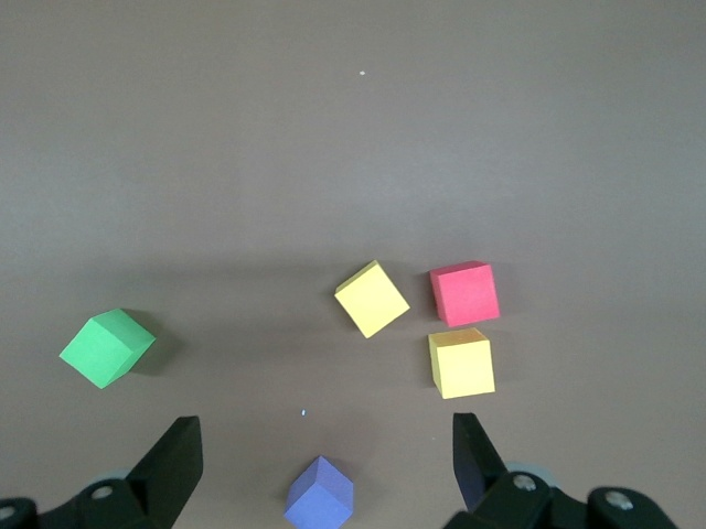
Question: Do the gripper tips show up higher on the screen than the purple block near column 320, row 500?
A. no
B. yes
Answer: B.

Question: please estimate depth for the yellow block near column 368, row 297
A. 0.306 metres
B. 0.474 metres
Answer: B.

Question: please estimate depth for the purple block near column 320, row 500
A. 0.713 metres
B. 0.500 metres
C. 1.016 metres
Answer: B.

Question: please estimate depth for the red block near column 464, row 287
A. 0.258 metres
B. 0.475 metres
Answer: B.

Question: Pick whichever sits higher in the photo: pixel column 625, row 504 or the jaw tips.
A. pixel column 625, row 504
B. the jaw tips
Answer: B.

